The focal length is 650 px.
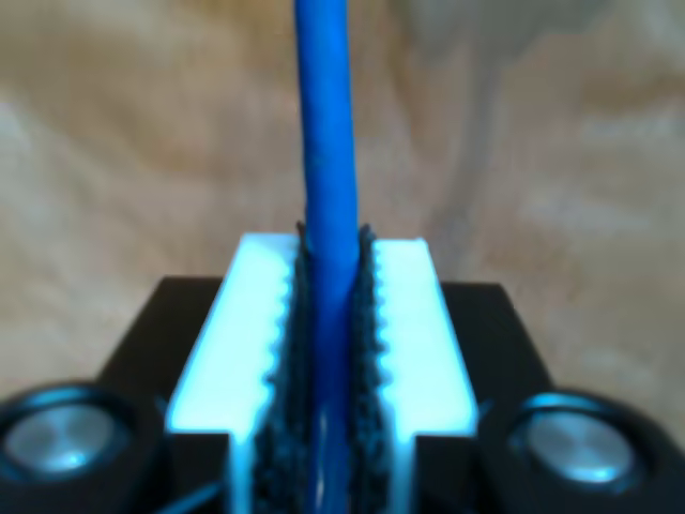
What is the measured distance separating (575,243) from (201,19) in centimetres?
13.5

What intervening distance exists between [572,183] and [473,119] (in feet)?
0.12

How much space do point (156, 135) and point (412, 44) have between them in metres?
0.09

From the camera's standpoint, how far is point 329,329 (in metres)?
0.10

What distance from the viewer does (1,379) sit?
0.896 feet

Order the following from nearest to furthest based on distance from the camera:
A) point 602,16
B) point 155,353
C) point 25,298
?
point 155,353 < point 602,16 < point 25,298

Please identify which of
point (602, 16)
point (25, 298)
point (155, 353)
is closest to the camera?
point (155, 353)

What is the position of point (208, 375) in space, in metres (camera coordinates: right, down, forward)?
(-0.016, 0.014, 0.074)

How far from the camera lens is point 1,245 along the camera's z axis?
0.25 m

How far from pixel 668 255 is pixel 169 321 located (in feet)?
0.56

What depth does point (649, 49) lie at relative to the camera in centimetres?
18.0

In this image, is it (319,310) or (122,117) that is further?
(122,117)

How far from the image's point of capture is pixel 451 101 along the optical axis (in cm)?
19.7

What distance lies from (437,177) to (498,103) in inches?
1.15

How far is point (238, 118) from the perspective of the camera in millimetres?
209

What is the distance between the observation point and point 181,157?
0.22m

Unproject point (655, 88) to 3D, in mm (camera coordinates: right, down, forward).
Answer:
(86, -47, 184)

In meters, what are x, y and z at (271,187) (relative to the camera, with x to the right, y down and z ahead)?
(-0.026, -0.022, 0.217)

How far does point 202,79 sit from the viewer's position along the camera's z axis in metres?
0.21

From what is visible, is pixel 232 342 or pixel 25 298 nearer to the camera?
pixel 232 342

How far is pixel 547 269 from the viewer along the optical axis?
0.21 meters

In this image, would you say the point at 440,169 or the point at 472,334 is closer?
the point at 472,334
